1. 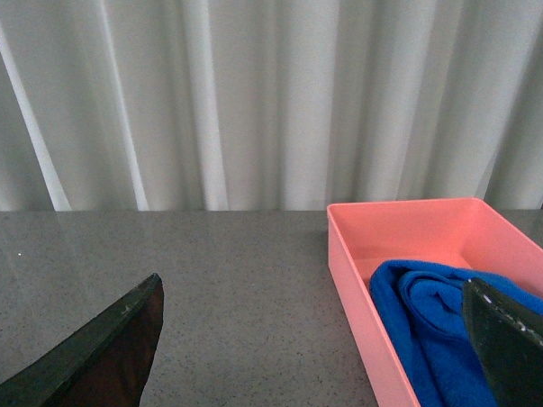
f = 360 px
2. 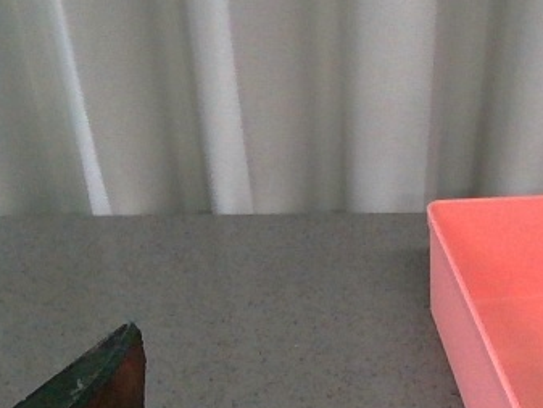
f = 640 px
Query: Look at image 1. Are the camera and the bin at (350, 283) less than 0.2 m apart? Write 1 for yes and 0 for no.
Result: 0
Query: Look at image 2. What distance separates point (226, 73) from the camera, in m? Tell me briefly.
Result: 0.644 m or so.
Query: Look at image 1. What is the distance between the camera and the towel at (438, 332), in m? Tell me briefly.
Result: Estimated at 0.381 m.
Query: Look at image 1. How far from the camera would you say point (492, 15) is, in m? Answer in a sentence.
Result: It's about 0.566 m away.
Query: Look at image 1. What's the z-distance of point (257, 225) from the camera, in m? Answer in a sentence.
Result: It's roughly 0.676 m from the lens.
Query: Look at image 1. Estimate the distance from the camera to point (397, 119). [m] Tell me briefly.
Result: 0.632 m, roughly.
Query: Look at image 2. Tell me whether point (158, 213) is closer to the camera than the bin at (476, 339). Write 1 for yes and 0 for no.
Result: 0
